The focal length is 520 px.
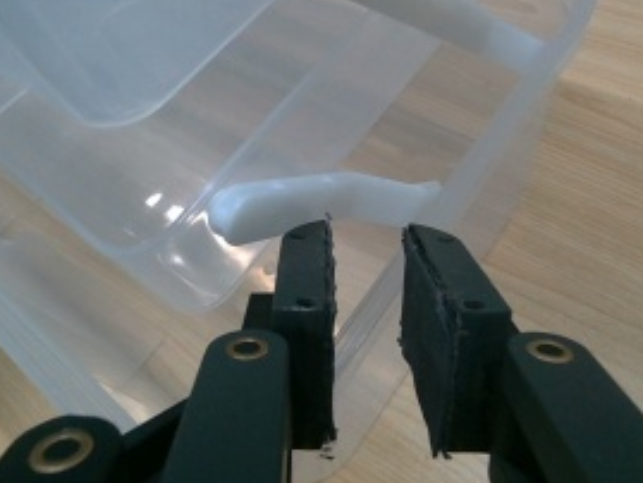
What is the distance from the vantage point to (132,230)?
0.25 m

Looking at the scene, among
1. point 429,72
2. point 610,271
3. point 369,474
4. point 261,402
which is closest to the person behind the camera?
point 261,402

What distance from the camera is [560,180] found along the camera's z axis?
23.0 centimetres

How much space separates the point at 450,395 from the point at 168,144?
235 millimetres

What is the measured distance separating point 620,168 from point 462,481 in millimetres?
150

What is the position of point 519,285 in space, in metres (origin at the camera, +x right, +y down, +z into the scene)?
(0.080, 0.018, 0.209)

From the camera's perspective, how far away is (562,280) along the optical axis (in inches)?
8.16

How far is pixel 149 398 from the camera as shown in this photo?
0.21 metres

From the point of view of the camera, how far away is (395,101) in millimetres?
269

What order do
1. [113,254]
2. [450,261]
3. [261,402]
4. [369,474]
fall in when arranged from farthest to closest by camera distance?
[113,254]
[369,474]
[450,261]
[261,402]

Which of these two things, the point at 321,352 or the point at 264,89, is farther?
the point at 264,89

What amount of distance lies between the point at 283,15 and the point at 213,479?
0.31 meters

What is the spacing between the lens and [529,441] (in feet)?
0.20

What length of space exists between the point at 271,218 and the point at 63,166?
193 millimetres

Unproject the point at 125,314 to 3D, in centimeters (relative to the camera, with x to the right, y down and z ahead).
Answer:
(-8.7, 3.2, 23.2)

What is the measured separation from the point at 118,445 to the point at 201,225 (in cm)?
19.4

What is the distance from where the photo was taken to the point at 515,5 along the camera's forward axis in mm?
287

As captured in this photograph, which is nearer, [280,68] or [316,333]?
[316,333]

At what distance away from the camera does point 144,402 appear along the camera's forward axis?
0.21 metres

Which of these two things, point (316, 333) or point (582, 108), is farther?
point (582, 108)

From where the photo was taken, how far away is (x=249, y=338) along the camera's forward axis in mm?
73

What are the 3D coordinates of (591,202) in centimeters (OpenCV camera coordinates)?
(11.6, -1.7, 22.2)

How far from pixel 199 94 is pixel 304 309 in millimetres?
244
